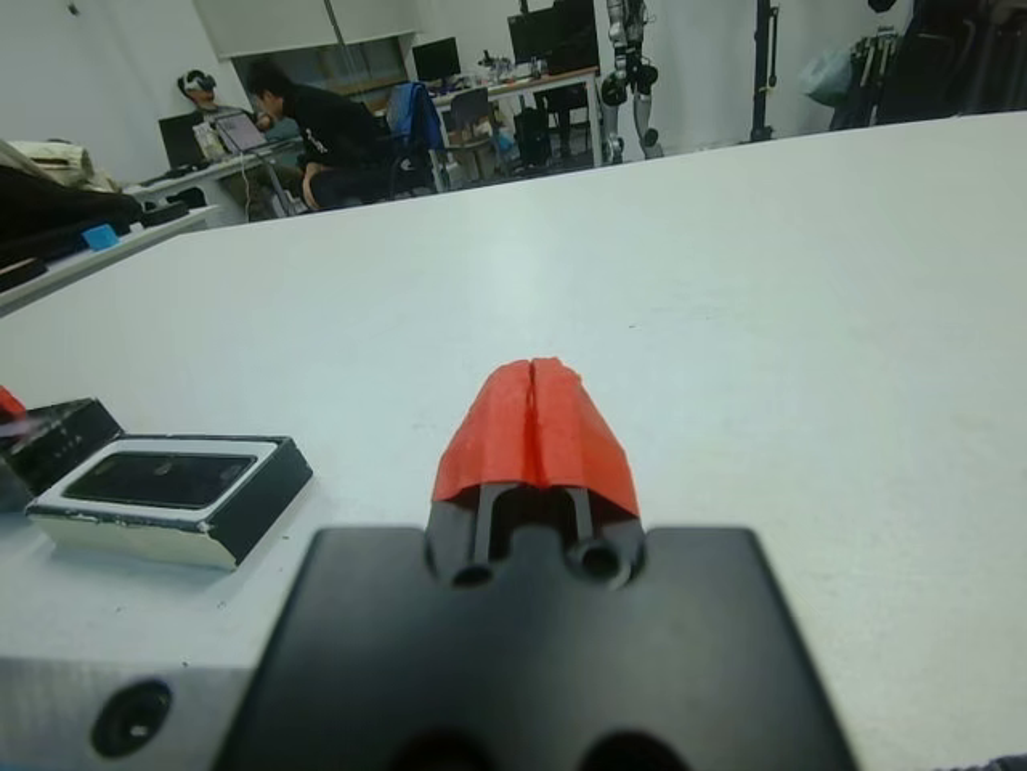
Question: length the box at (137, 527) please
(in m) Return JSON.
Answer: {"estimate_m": 0.109}

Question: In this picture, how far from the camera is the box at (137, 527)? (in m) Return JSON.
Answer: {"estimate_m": 0.171}

